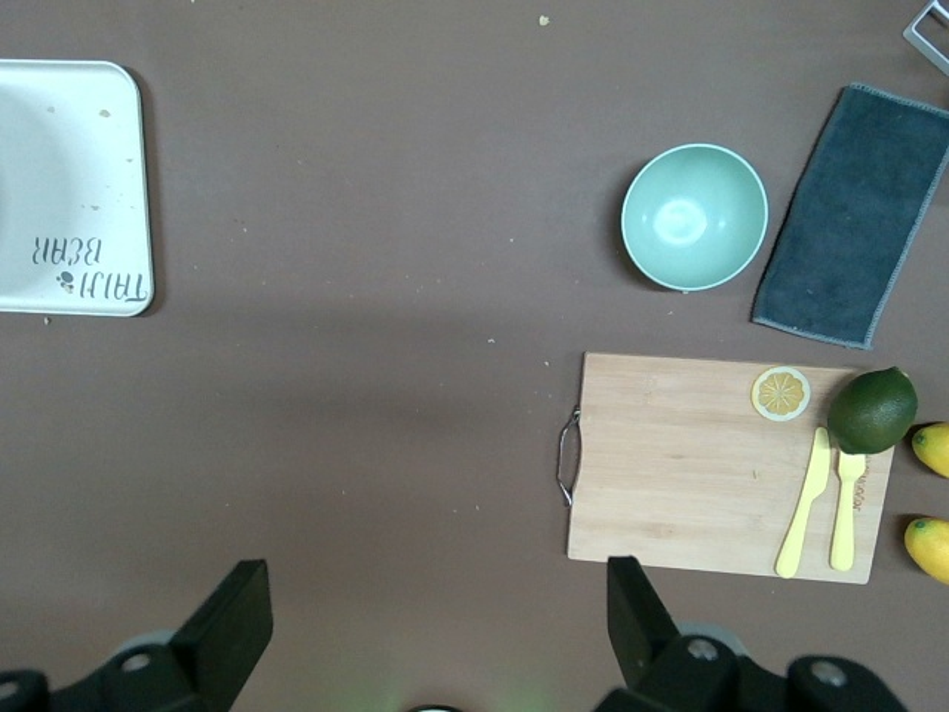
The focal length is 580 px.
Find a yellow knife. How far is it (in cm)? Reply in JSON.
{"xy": [819, 467], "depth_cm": 59.9}
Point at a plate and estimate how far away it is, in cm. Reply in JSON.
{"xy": [74, 193], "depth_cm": 62.4}
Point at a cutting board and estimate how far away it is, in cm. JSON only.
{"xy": [690, 481], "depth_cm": 61.5}
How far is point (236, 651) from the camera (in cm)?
12.8
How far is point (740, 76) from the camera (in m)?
0.551
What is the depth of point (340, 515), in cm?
66.9
